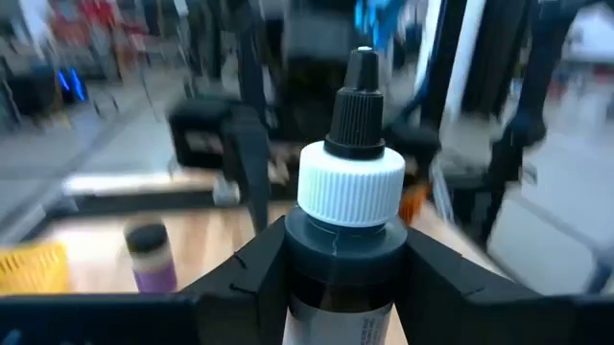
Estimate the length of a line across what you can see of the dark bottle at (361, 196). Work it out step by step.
Physical size: about 2.8 cm
Edge pixels: (299, 196), (399, 197)
Size in the image = sqrt((399 - 299)^2 + (197 - 196)^2) = 100 px
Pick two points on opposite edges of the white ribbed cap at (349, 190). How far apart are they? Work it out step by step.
Physical size: about 1.7 cm
Edge pixels: (346, 226), (352, 160)
Size in the image = sqrt((352 - 346)^2 + (226 - 160)^2) = 66 px
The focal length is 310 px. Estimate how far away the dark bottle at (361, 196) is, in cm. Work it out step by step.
Distance from the camera = focal length * physical size / size in the image = 310 * 2.8 / 100 = 8.7 cm
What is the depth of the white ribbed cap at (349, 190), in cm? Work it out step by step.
Distance from the camera = focal length * physical size / size in the image = 310 * 1.7 / 66 = 8.0 cm
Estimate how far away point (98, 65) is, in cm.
446.4
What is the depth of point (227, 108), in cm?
20.5
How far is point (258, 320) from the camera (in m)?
0.061
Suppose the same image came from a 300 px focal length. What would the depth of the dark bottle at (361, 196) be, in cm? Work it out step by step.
Distance from the camera = focal length * physical size / size in the image = 300 * 2.8 / 100 = 8.4 cm
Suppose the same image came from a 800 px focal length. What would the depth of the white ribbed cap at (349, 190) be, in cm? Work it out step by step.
Distance from the camera = focal length * physical size / size in the image = 800 * 1.7 / 66 = 20.6 cm
